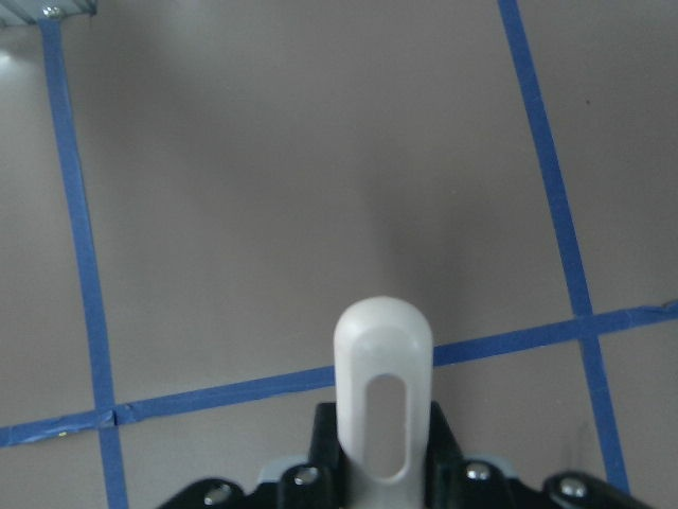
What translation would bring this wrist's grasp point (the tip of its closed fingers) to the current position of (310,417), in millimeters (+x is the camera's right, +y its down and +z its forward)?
(-27, 22, 85)

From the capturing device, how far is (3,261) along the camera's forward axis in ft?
0.835

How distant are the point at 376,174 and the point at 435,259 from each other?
0.053 meters

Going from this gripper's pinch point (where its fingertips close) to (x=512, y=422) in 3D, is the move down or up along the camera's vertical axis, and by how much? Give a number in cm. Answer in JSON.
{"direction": "down", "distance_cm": 2.5}

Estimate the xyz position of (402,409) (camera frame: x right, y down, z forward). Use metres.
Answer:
(0.026, 0.066, 0.212)

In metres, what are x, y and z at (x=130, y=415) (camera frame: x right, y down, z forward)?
(-0.105, 0.080, 0.247)

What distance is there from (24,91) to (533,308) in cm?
29.0

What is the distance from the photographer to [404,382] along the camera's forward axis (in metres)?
0.133

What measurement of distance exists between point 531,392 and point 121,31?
0.285 meters

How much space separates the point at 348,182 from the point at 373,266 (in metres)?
0.045

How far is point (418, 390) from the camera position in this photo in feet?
0.437

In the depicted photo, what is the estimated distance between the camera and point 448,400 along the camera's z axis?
245 millimetres

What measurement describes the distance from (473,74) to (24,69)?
239mm

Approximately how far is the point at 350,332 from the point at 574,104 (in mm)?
198

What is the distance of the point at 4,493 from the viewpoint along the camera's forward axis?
0.802ft

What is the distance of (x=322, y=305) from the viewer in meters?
0.250

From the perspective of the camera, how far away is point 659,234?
0.820 ft

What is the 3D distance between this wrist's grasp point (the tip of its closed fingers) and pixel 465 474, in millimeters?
51

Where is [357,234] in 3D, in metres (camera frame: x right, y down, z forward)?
(0.009, -0.011, 0.253)

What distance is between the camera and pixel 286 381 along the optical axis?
0.810 feet

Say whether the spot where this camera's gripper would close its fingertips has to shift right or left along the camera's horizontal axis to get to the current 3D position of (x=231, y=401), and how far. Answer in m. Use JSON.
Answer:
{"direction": "left", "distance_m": 0.067}

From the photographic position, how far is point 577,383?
244 mm

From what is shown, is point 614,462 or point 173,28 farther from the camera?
point 173,28
